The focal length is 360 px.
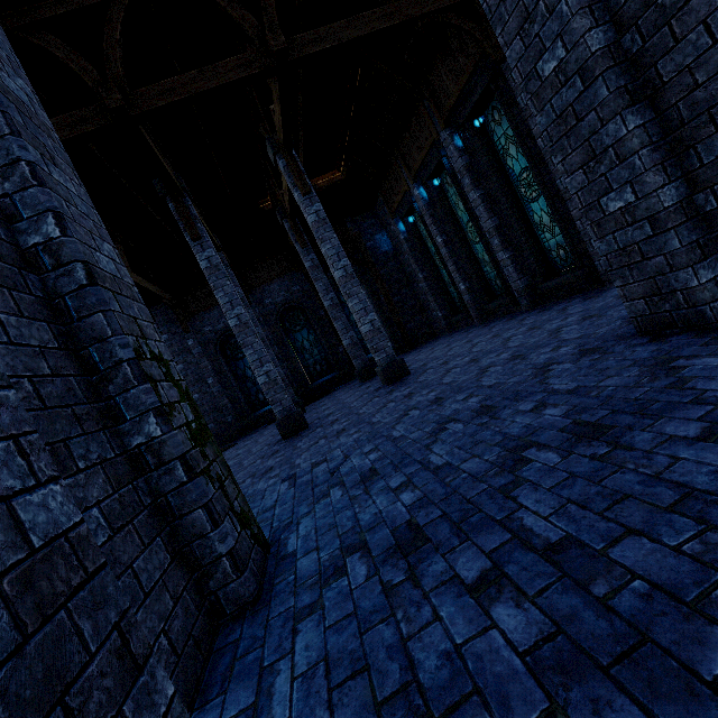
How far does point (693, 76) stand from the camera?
282 centimetres

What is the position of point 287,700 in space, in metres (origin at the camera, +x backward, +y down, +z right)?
(-1.62, 1.54, -0.32)

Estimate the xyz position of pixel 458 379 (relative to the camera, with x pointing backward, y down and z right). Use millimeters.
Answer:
(-6238, 361, 1725)

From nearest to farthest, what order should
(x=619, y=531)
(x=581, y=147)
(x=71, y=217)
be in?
(x=619, y=531), (x=71, y=217), (x=581, y=147)

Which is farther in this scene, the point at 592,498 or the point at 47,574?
the point at 592,498

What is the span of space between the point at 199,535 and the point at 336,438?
13.4ft

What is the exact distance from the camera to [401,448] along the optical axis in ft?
13.8

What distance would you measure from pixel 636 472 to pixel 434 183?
12676mm

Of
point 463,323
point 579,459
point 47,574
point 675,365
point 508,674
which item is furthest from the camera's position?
point 463,323

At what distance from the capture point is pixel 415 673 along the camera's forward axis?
4.76 feet

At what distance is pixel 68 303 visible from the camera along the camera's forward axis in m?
2.39

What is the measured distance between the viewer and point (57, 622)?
3.51 ft

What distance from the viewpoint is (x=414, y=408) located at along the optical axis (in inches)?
226

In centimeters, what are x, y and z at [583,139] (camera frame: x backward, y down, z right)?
(-353, -215, 221)

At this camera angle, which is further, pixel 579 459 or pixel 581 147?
pixel 581 147

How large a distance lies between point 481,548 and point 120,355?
8.39 feet

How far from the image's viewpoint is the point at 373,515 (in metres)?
2.93

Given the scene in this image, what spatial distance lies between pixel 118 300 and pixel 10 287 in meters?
0.65

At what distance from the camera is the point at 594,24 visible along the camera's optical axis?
122 inches

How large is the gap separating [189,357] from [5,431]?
1635 cm

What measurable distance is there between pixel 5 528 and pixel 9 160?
2.58 metres

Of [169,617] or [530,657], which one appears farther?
[169,617]

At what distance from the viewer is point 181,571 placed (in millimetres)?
2312
